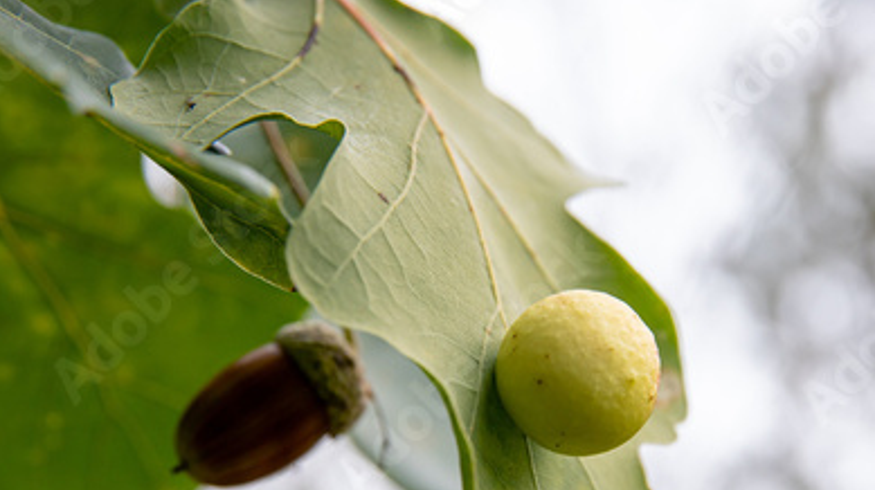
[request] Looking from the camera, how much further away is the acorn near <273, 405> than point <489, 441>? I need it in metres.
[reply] 0.053
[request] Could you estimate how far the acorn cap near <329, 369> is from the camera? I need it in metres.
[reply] 0.167
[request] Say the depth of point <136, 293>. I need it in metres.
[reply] 0.180
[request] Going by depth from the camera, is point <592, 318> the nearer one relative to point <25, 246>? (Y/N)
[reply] Y
